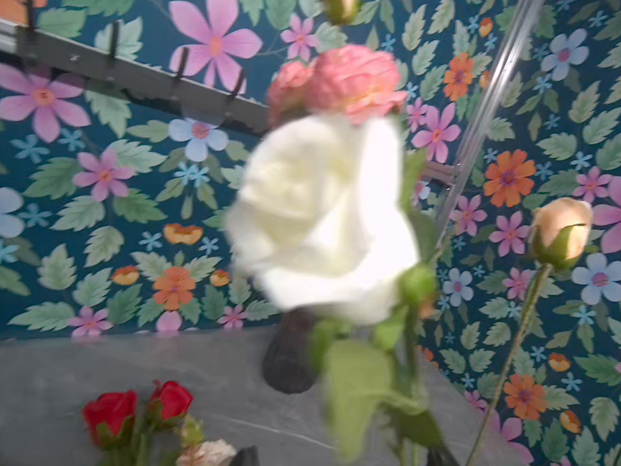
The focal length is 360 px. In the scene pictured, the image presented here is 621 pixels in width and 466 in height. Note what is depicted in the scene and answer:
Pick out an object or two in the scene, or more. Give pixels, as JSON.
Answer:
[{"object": "white rose", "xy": [324, 215]}]

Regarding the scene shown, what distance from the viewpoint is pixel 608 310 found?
0.59m

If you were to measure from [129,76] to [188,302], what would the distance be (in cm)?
37.2

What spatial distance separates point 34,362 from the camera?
21.60 inches

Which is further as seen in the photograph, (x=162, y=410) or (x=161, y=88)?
(x=161, y=88)

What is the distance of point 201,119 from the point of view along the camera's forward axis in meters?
0.60

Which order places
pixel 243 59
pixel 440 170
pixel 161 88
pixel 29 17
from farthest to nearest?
pixel 440 170 → pixel 243 59 → pixel 161 88 → pixel 29 17

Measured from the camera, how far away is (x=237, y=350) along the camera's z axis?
2.259ft

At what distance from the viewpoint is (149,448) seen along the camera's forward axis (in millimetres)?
455

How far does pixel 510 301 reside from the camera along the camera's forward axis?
0.74 metres

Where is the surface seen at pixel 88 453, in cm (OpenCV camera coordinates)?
(-26.8, 25.2, 44.7)

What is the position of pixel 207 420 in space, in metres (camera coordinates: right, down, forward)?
(-0.150, 0.260, 0.529)

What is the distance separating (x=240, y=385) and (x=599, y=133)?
0.78 metres

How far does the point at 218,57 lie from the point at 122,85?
0.14 meters

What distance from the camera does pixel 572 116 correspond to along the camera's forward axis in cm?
67.4

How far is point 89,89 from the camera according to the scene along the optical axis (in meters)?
0.53

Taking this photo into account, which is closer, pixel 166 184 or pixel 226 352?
pixel 166 184

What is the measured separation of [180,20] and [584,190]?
730 millimetres
